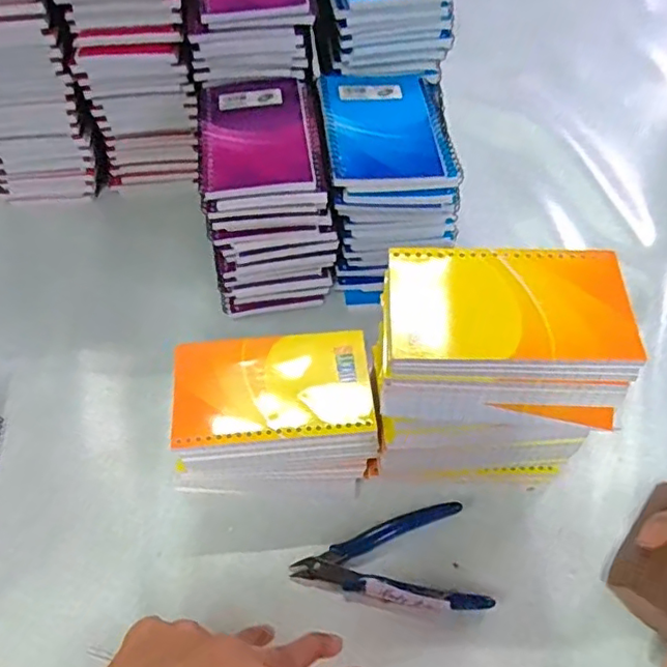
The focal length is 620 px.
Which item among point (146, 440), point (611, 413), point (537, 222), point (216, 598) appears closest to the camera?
point (611, 413)

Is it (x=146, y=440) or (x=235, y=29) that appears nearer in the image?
(x=146, y=440)

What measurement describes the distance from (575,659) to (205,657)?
23.3 centimetres

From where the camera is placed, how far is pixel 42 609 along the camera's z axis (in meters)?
0.374

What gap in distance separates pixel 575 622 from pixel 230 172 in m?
0.387

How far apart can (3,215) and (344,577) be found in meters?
0.489

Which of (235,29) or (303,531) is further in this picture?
(235,29)

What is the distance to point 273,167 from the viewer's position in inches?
18.63

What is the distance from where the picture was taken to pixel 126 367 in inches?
19.29

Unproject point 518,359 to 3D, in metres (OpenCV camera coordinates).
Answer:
(0.096, 0.015, 0.323)

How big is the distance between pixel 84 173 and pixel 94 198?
0.98 inches

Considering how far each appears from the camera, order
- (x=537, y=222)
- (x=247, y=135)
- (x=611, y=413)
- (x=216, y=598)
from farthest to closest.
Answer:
(x=537, y=222)
(x=247, y=135)
(x=216, y=598)
(x=611, y=413)

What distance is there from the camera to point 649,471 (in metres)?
0.438

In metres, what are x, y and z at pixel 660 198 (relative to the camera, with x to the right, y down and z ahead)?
(0.317, -0.129, 0.625)

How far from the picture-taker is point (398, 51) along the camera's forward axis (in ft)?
1.770

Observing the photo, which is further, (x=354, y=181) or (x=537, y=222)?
(x=537, y=222)

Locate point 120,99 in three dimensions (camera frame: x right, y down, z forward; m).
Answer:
(-0.189, -0.204, 0.566)

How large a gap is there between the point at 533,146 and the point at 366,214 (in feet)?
0.970

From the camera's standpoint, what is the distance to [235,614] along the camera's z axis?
1.222 ft

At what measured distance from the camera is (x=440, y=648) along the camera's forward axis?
0.365 metres

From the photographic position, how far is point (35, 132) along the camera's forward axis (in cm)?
57.5

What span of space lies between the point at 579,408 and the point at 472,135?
0.436 m

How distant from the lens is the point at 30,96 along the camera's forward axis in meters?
0.549
